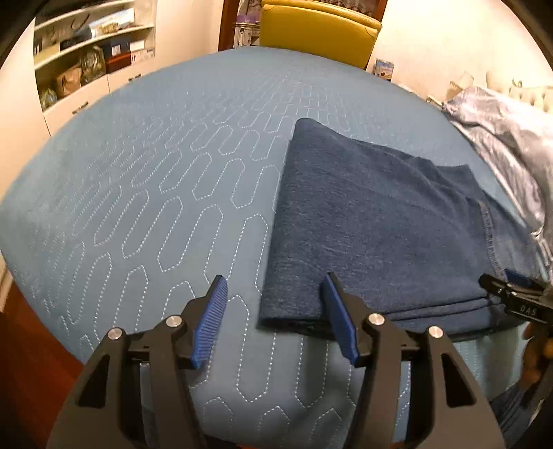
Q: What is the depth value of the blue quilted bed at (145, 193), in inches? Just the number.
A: 5.3
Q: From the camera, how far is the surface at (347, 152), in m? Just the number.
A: 0.194
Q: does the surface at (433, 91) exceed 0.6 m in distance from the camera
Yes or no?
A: yes
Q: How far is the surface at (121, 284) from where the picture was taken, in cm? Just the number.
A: 9.3
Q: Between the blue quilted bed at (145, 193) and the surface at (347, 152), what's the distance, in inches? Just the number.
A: 7.2
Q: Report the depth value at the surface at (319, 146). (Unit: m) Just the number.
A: 0.188
